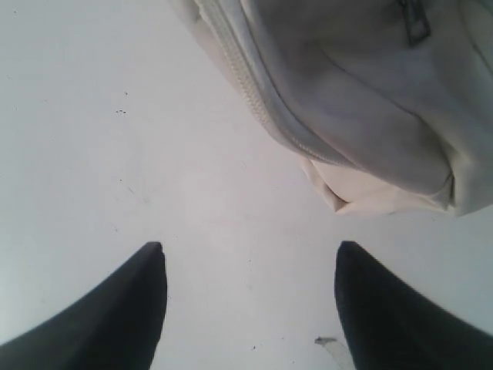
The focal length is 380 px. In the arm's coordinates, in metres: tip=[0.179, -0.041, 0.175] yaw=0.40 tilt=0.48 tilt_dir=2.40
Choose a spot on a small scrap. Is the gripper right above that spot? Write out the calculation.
Small scrap: pixel (331, 348)
Going straight down, the gripper lands at: (295, 227)
Offset right in the image ≈ 0.025 m
Offset up in the image ≈ -0.084 m
Image right, in the arm's axes = (cos(yaw), sin(yaw)) = (cos(0.40), sin(0.40)) = (0.921, 0.389)
Image up, in the arm's axes = (-sin(yaw), cos(yaw)) = (-0.389, 0.921)
Move = offset right * image right + offset up * image up = 0.025 * (0.921, 0.389) + (-0.084) * (-0.389, 0.921) = (0.056, -0.068) m
Target = tip + move = (0.179, -0.041) + (0.056, -0.068) = (0.235, -0.109) m
Length of the move = sqrt(0.056^2 + (-0.068)^2) = 0.088 m
Lined up (within 0.02 m)? 0.088 >= 0.02, so no
